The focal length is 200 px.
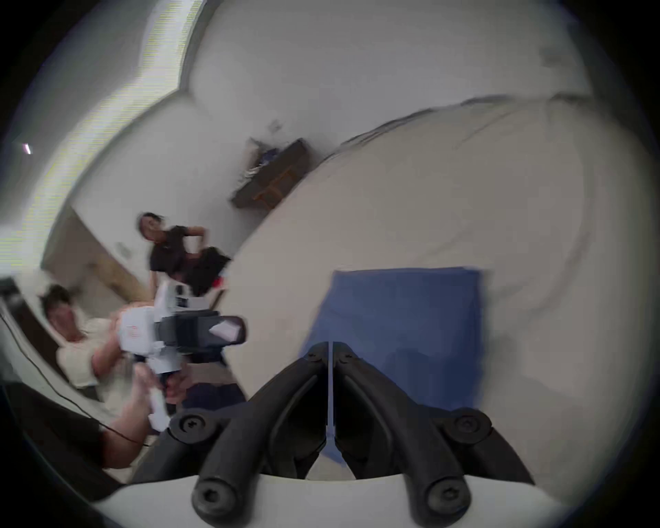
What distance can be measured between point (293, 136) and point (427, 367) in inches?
75.93

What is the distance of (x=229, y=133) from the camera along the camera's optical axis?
181.2 centimetres

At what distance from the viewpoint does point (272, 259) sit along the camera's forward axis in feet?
2.106

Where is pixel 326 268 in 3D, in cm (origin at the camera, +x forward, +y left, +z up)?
(41.6, 0.7, -0.9)

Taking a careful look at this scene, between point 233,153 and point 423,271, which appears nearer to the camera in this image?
point 423,271

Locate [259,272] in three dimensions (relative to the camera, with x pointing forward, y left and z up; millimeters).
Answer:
(648, 245, -27)

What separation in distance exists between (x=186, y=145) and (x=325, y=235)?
7.748 feet

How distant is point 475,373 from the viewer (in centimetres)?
13.7

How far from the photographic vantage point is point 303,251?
53.5 centimetres

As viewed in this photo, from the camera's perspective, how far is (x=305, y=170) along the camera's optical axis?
177.2 cm

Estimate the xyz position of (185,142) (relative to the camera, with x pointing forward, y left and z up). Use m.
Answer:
(1.571, 1.675, 1.419)

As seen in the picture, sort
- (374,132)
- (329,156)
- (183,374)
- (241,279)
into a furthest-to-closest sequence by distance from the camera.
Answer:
1. (329,156)
2. (374,132)
3. (241,279)
4. (183,374)

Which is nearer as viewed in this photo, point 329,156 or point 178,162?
point 329,156

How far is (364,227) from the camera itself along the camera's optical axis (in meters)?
0.428

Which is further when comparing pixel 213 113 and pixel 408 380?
pixel 213 113

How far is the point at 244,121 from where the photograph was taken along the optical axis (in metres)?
1.581

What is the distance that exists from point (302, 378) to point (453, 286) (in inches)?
8.75

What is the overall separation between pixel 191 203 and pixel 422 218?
230.6cm

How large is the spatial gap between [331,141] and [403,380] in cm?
168.9

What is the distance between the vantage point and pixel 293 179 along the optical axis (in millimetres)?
1662

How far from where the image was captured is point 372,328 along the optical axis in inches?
9.92

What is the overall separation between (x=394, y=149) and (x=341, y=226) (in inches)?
17.61

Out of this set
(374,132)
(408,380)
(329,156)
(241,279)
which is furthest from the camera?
(329,156)
